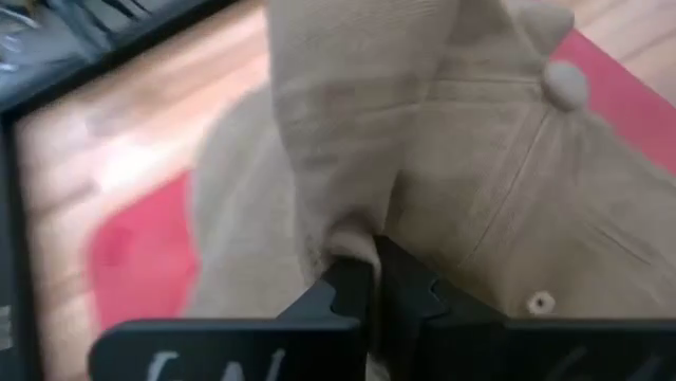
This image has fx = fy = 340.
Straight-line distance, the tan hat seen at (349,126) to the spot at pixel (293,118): 15 millimeters.
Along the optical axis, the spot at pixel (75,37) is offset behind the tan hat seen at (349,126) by 187 millimeters.
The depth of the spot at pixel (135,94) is 287 millimeters.
